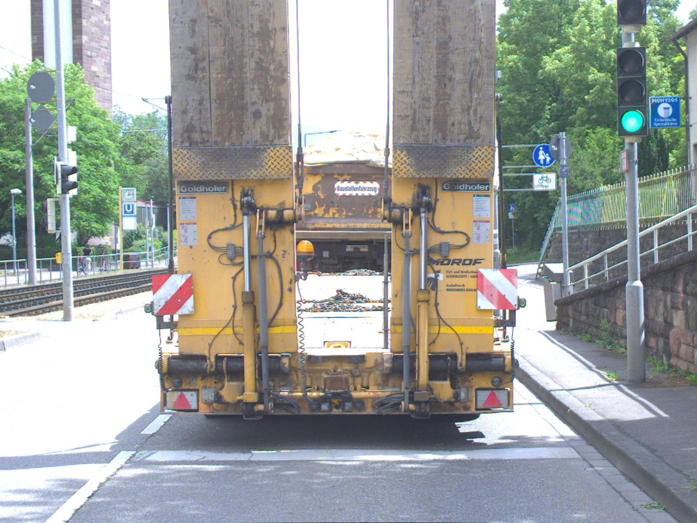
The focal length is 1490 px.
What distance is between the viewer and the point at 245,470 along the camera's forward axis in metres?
9.82

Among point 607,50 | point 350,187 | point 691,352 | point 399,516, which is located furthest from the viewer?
point 607,50

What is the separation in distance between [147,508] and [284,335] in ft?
6.82

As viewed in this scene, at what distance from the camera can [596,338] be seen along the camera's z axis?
1974cm

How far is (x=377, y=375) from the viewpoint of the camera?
1038cm

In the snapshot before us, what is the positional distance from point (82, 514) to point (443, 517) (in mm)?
2001

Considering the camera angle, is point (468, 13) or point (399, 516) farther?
point (468, 13)

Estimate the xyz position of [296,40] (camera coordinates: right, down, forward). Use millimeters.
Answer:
(-348, -1466, 9972)

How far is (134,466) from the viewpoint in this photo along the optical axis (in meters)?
10.0

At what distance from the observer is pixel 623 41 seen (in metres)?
68.0

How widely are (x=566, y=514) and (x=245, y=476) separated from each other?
7.60 feet

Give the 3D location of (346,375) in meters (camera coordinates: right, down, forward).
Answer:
(-0.02, 0.79, 10.41)

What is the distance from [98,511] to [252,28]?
344cm

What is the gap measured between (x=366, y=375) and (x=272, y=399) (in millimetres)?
685

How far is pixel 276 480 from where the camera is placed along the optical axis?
9.52 metres

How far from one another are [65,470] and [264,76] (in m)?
2.92

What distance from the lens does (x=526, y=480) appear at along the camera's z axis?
31.0ft

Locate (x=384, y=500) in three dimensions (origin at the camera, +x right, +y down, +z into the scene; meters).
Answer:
(0.21, 1.39, 8.75)

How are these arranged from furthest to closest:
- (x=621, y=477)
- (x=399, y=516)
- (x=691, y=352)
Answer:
(x=691, y=352), (x=621, y=477), (x=399, y=516)

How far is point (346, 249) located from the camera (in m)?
21.8

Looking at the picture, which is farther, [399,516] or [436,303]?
[436,303]

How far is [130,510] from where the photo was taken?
838 cm
